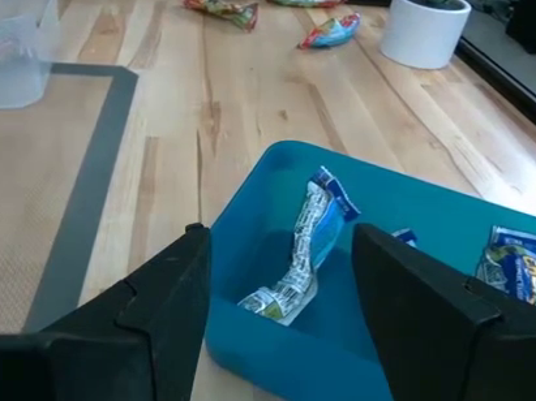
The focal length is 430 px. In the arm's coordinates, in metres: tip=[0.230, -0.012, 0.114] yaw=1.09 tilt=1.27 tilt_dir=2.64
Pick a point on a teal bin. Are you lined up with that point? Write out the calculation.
Teal bin: pixel (309, 359)
Spot straight below the gripper: below the image
Offset right in the image ≈ 0.019 m
Offset up in the image ≈ 0.016 m
Image right, in the arm's axes = (cos(yaw), sin(yaw)) = (cos(1.09), sin(1.09)) = (0.462, 0.887)
Image up, in the arm's axes = (-sin(yaw), cos(yaw)) = (-0.887, 0.462)
Move = offset right * image right + offset up * image up = 0.019 * (0.462, 0.887) + 0.016 * (-0.887, 0.462) = (-0.005, 0.024) m
Target = tip + move = (0.230, -0.012) + (-0.005, 0.024) = (0.225, 0.012) m
Length of the move = sqrt((-0.005)^2 + 0.024^2) = 0.025 m
Lined up (within 0.02 m)? 0.025 >= 0.02, so no
